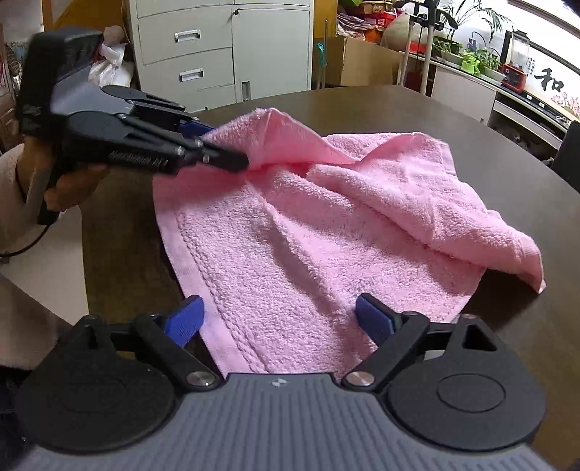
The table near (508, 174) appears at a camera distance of 30.8 centimeters.
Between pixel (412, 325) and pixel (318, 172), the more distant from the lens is pixel (318, 172).
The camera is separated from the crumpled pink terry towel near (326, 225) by 20.1 centimeters.
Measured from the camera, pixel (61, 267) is 98.8 centimeters away.
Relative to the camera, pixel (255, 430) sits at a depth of 4.2 centimeters.
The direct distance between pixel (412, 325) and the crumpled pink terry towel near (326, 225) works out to 12.7 centimeters.
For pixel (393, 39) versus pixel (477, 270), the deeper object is pixel (393, 39).
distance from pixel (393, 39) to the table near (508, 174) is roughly 179.2 centimeters
